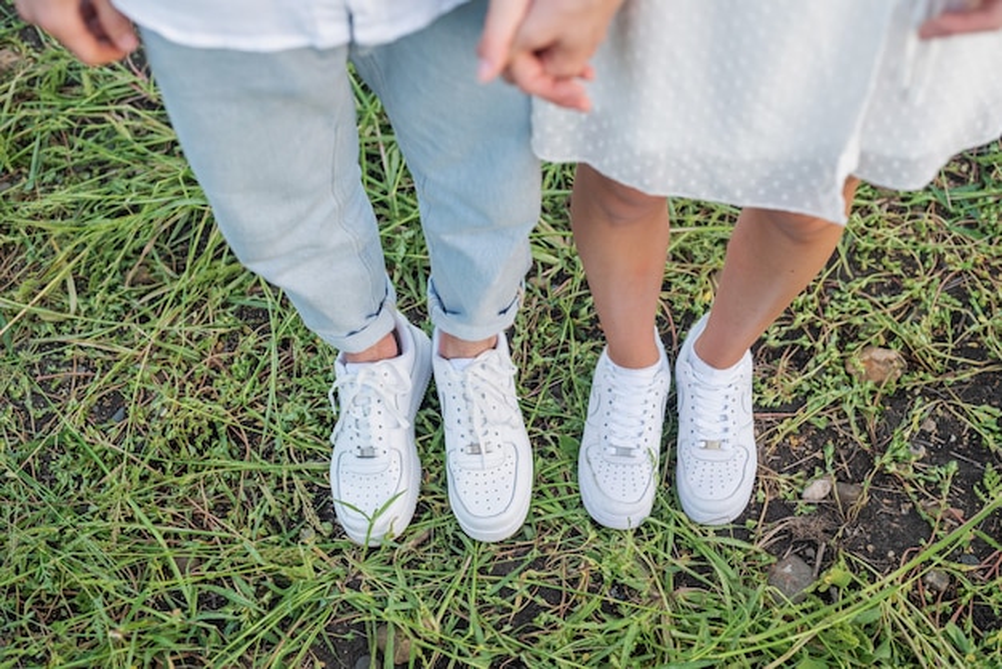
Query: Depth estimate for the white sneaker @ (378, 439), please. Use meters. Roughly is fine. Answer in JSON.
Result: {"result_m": 1.6}
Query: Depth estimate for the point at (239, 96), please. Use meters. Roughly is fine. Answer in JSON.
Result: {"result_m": 1.1}
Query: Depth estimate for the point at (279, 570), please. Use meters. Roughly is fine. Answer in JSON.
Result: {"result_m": 1.6}
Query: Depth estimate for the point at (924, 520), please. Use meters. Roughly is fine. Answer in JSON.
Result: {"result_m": 1.6}
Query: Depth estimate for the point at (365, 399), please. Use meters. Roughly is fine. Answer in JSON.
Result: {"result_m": 1.6}
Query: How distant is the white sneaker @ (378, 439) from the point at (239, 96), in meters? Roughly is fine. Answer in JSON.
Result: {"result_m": 0.6}
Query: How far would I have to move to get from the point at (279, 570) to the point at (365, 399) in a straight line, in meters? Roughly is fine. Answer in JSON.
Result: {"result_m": 0.2}
